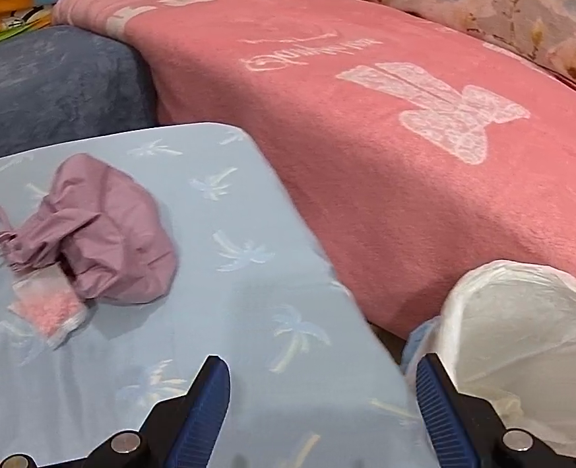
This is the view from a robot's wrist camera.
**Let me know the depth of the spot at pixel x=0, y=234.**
25.7 centimeters

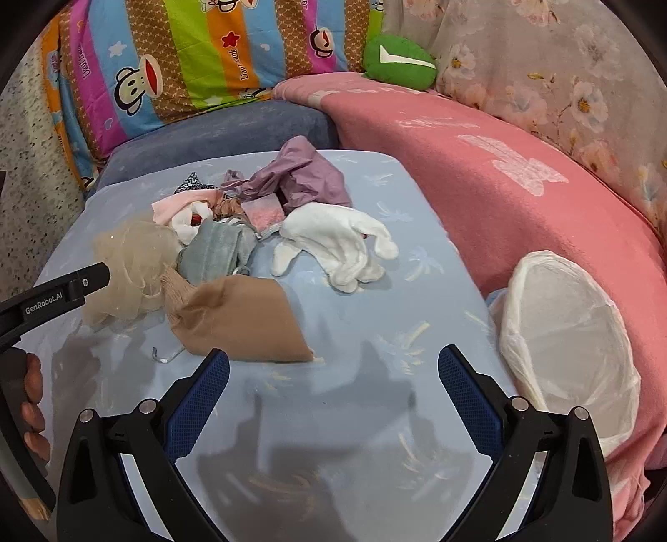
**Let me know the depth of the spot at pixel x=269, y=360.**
17.2 centimeters

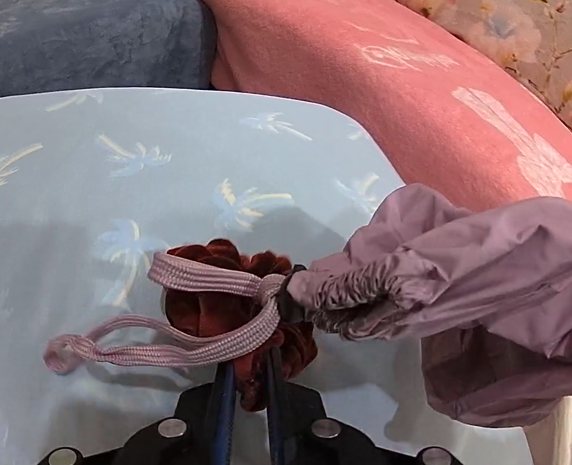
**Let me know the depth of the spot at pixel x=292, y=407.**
7.9 centimeters

